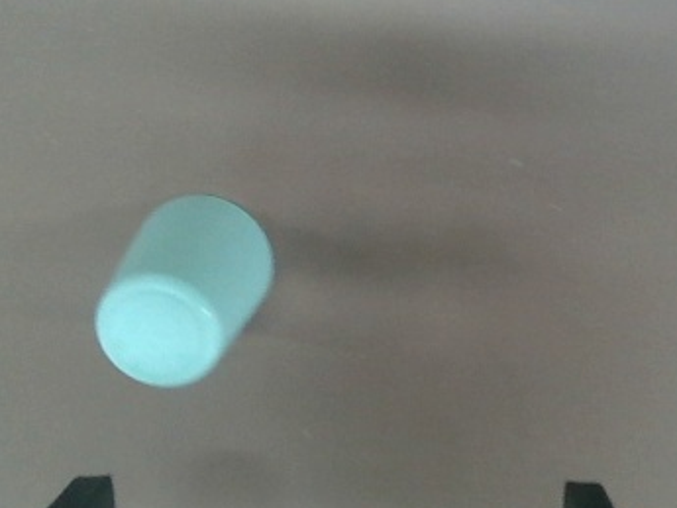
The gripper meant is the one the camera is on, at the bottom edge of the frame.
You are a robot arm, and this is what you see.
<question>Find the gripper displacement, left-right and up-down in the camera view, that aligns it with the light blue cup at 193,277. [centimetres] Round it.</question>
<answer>Move 8 centimetres left and 2 centimetres up to align with the light blue cup at 193,277.</answer>
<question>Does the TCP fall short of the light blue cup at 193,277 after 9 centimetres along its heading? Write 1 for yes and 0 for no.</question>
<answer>1</answer>
